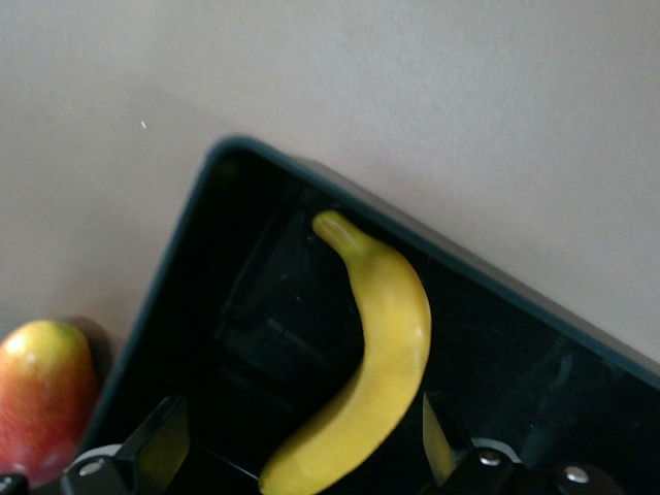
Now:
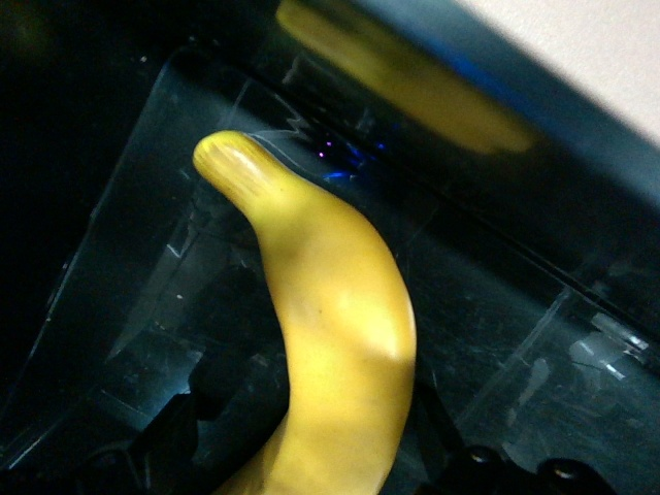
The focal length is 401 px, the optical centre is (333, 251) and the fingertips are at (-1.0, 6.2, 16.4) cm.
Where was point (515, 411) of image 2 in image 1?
[497, 365]
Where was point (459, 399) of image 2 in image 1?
[461, 357]
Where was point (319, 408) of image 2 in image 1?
[382, 354]
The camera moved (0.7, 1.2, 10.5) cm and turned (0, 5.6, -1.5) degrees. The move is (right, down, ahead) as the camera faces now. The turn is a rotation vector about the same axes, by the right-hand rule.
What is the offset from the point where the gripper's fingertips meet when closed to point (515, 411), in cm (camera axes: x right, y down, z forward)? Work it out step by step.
Match in image 1: (497, 365)
Lens distortion: small
Without the rotation = (497, 365) rotated by (0, -5.6, 1.5) degrees = (450, 365)
Parallax in x = 450 - 515 = -65 px
Pixels from centre = 450 - 333 = 117 px
Depth = (focal length * move right - pixels from centre * move ahead) / parallax = (401 * 0.7 - 117 * 10.5) / (-65) = (280.7 - 1228.5) / (-65) = -947.8 / (-65) = 14.6 cm
Right of the camera = (x - centre x) * depth / focal length = (515 - 333) * 14.6 / 401 = 6.6 cm
Down from the camera = (y - centre y) * depth / focal length = (411 - 251) * 14.6 / 401 = 5.8 cm
From the fingertips = (right, down, depth) - fingertips = (6.6, 5.8, 14.6) - (-1.0, 6.2, 16.4) = (7.6, -0.4, -1.8) cm
Between the fingers? no
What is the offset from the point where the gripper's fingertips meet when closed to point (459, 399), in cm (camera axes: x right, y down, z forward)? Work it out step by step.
Match in image 1: (461, 357)
Lens distortion: small
Without the rotation = (461, 357) rotated by (0, -5.6, 1.5) degrees = (416, 357)
Parallax in x = 416 - 459 = -43 px
Pixels from centre = 416 - 333 = 83 px
Depth = (focal length * move right - pixels from centre * move ahead) / parallax = (401 * 0.7 - 83 * 10.5) / (-43) = (280.7 - 871.5) / (-43) = -590.8 / (-43) = 13.7 cm
Right of the camera = (x - centre x) * depth / focal length = (459 - 333) * 13.7 / 401 = 4.3 cm
Down from the camera = (y - centre y) * depth / focal length = (399 - 251) * 13.7 / 401 = 5.1 cm
From the fingertips = (right, down, depth) - fingertips = (4.3, 5.1, 13.7) - (-1.0, 6.2, 16.4) = (5.3, -1.1, -2.7) cm
Between the fingers? no
